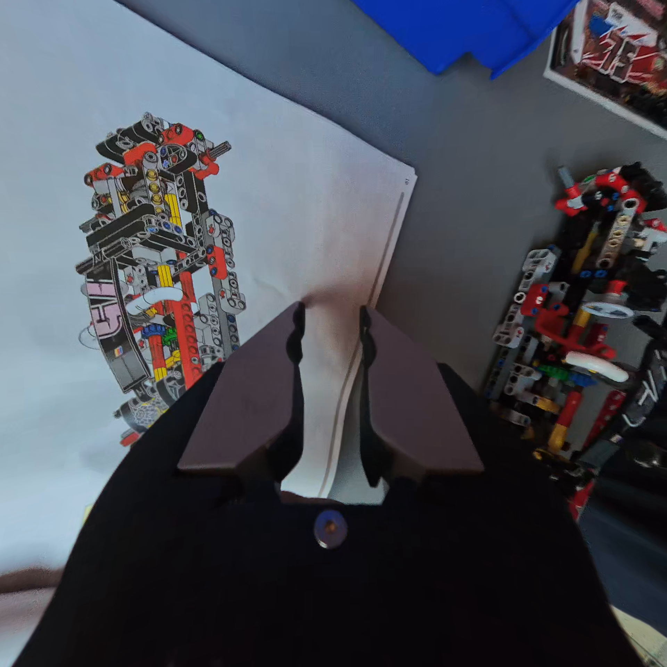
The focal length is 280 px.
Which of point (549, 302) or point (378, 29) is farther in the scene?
point (549, 302)

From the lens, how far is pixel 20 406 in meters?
0.119

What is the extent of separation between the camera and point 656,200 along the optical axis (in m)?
0.187

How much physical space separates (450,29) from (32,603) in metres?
0.320

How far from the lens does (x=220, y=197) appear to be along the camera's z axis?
132 millimetres

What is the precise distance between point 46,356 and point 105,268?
4.5 cm

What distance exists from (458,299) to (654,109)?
0.225 metres

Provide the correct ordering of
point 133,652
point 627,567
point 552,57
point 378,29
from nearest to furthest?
1. point 133,652
2. point 378,29
3. point 552,57
4. point 627,567

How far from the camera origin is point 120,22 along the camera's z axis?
11.0 cm

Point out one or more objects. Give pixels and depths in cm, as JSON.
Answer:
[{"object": "open white instruction booklet", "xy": [306, 216], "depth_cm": 14.6}]

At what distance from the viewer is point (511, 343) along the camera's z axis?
0.192 m

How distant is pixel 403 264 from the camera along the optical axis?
0.563ft

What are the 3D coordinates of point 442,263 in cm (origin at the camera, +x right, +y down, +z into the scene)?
(7.0, -4.5, 18.1)

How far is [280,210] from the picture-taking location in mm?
141

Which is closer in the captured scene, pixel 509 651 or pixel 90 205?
pixel 509 651

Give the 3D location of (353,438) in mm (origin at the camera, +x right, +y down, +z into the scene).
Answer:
(13, 68, 181)

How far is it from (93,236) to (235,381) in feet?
0.316

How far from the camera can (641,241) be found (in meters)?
0.189
